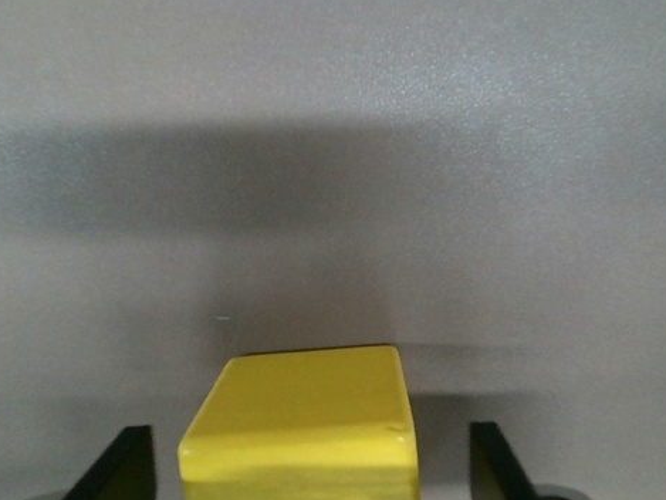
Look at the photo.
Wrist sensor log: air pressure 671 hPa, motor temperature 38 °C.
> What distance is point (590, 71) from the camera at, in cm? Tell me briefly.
Close to 14.3cm.
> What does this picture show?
A glossy yellow block sits on a plain grey surface, with dark gripper fingers on either side of it.
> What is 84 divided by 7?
84 divided by 7 is 12.
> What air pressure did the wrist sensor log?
The wrist sensor logged an air pressure of 671 hPa.
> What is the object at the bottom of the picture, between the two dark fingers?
A yellow block
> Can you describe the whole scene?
The camera looks at a smooth grey surface with soft shadows and a patch of shine toward the upper right. At the bottom is a shiny yellow block with rounded edges. The dark tips of a gripper show on its left and right.
